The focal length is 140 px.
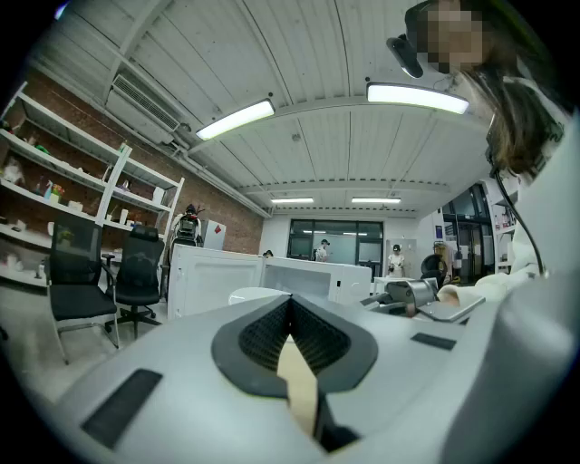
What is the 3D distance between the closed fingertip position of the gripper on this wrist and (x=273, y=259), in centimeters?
49.0

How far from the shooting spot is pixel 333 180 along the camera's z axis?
320.1 centimetres

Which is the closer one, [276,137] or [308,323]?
[308,323]

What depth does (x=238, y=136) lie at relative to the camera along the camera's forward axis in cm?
208.3

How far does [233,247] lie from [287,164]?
2.74 m

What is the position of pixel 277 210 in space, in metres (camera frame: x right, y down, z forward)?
(-0.474, -0.728, 5.014)

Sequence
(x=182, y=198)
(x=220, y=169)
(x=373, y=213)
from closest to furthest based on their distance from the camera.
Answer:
(x=182, y=198) → (x=220, y=169) → (x=373, y=213)

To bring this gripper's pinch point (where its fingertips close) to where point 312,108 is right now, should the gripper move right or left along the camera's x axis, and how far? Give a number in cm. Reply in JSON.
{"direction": "right", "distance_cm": 25.0}

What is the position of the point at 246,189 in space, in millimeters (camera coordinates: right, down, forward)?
(-1314, -1198, 3856)

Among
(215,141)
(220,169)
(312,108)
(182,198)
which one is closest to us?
(312,108)

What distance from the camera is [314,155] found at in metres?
2.48

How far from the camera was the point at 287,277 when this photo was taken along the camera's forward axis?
2.607ft

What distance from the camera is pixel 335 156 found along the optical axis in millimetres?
2416

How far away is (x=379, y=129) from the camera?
1611mm

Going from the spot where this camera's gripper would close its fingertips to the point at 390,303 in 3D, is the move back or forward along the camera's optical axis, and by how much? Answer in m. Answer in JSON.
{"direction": "forward", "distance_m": 0.047}

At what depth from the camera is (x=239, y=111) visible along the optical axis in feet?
4.12

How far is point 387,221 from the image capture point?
4142mm

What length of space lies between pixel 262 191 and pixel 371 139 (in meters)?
2.88

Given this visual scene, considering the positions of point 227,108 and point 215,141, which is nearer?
point 227,108

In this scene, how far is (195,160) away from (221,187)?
902 mm

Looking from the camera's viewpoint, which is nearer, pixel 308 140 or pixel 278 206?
pixel 308 140

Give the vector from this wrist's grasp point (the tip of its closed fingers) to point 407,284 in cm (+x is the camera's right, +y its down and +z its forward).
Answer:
(15.5, 2.2, 4.1)

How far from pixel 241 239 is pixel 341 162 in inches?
136.31

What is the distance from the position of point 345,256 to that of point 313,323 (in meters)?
4.72

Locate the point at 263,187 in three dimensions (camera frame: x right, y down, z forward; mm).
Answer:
(-772, -1224, 3738)

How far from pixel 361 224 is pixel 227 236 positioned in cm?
429.2

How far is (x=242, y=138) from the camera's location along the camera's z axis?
2.13 metres
